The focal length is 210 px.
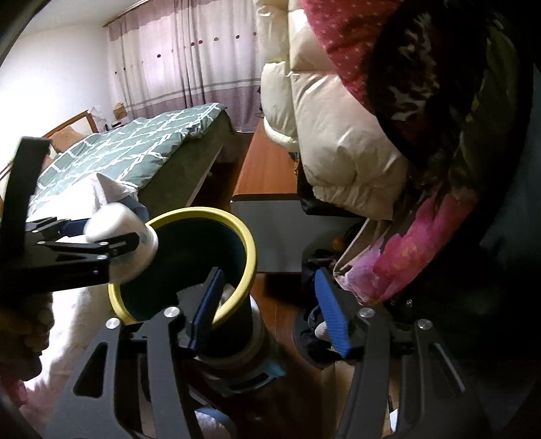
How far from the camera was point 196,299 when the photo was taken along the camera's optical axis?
0.278 feet

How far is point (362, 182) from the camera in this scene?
0.511 ft

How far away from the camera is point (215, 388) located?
50.6 centimetres

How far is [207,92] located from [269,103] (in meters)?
2.764

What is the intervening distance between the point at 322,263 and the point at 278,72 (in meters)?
0.605

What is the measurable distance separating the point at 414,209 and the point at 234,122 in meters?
2.881

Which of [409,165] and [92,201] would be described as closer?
[409,165]

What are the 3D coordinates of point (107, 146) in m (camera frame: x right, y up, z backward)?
(-1.437, 0.663, -1.343)

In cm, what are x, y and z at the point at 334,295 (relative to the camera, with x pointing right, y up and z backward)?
(3.0, -3.4, -8.7)

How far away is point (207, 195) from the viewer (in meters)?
1.694

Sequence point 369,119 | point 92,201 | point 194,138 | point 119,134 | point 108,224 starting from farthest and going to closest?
1. point 119,134
2. point 194,138
3. point 92,201
4. point 108,224
5. point 369,119

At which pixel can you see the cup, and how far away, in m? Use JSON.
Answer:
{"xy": [138, 252], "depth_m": 0.187}

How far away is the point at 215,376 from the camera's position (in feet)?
1.317

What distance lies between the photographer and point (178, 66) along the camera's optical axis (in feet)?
6.837

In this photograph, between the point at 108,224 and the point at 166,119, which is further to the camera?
the point at 166,119

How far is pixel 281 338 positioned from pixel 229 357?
18.88 inches

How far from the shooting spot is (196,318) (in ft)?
0.239

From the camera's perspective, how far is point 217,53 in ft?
6.578
